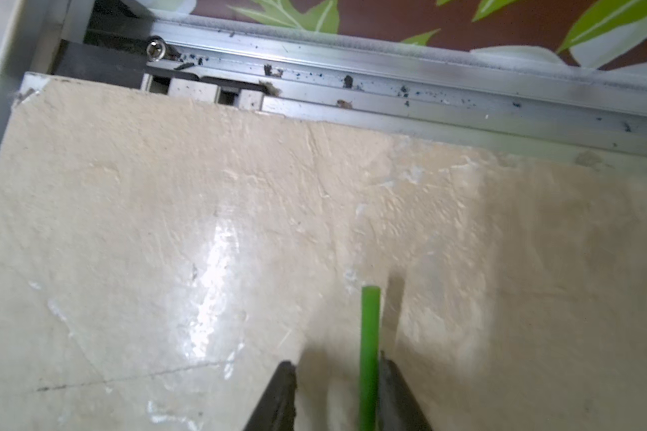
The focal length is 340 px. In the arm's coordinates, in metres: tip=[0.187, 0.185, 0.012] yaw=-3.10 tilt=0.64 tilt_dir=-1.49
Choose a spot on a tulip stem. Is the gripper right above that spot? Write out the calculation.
Tulip stem: at (369, 336)
Going straight down, the gripper lands at: (340, 373)
Gap right in the image ≈ 0.008 m
Gap up in the image ≈ 0.011 m
Image right, in the arm's axes = (cos(yaw), sin(yaw)) = (cos(-3.10), sin(-3.10)) = (-0.999, -0.042)
Image up, in the arm's axes = (-sin(yaw), cos(yaw)) = (0.042, -0.999)
Move = gap right * image right + gap up * image up = 0.008 * (-0.999, -0.042) + 0.011 * (0.042, -0.999) = (-0.008, -0.011) m
Goal = tip + move = (0.187, 0.185) + (-0.008, -0.011) = (0.179, 0.174) m
Distance to move = sqrt((-0.008)^2 + (-0.011)^2) = 0.014 m
Lined up (within 0.02 m)? 0.014 < 0.02, so yes
